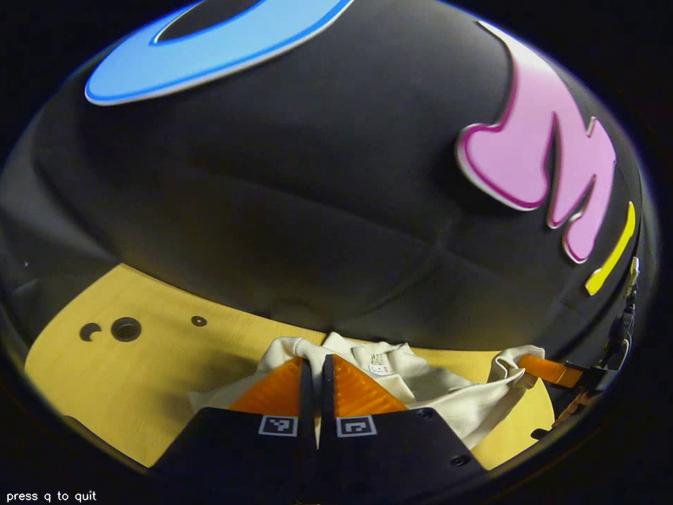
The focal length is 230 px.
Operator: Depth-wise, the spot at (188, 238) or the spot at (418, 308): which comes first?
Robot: The closer one is the spot at (188, 238).
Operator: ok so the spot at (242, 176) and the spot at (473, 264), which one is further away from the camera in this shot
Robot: I think the spot at (473, 264).
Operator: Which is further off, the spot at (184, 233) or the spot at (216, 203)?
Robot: The spot at (184, 233) is further.
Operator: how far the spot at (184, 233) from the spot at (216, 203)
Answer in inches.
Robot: Just about 2.6 inches.
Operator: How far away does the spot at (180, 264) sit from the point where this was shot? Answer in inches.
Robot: It's roughly 9.4 inches from the lens.
